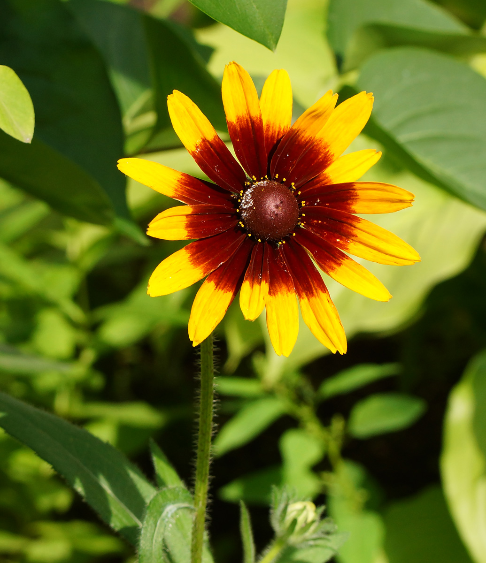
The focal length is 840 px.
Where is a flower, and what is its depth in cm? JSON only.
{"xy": [272, 210], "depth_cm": 22.0}
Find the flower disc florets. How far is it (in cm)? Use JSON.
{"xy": [269, 210], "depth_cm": 22.0}
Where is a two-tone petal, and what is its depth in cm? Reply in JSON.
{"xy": [244, 120], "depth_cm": 21.7}
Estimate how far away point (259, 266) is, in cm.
22.2
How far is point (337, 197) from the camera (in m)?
0.222
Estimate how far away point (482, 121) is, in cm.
32.1
